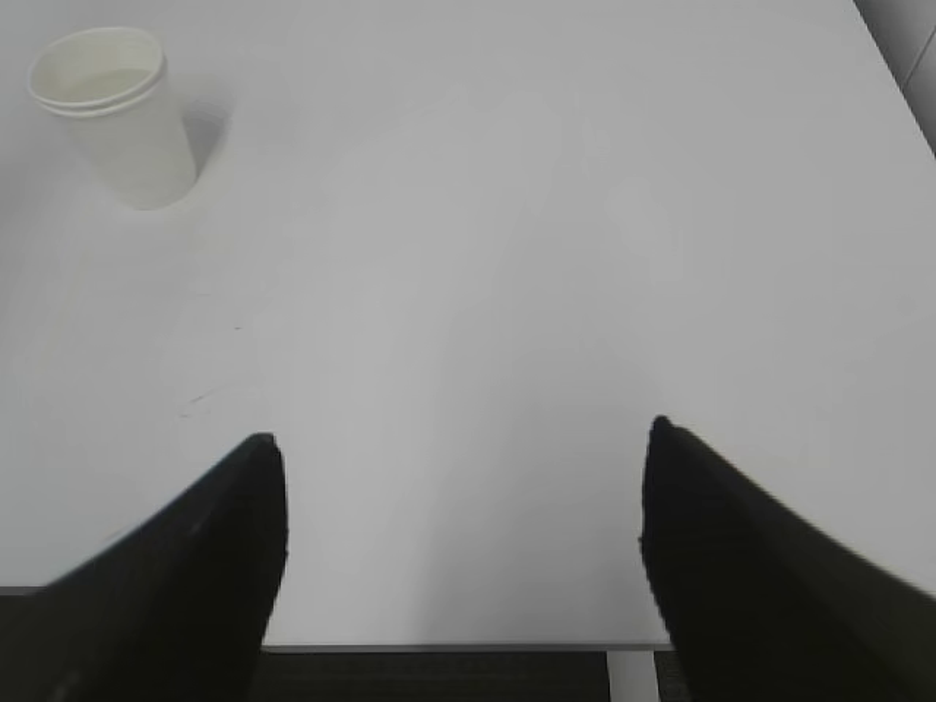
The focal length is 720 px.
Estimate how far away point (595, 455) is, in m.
0.352
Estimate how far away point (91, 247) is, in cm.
43.2
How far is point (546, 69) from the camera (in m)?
0.518
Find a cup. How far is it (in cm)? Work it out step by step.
Position in the image: (98, 79)
Edge pixels: (79, 150), (165, 79)
Span in pixels = sqrt((165 - 79)**2 + (150 - 79)**2) = 112 px
Actual span ~ 6.1 cm
Depth = focal length * actual span / span in pixels = 720 * 6.1 / 112 = 39.2 cm
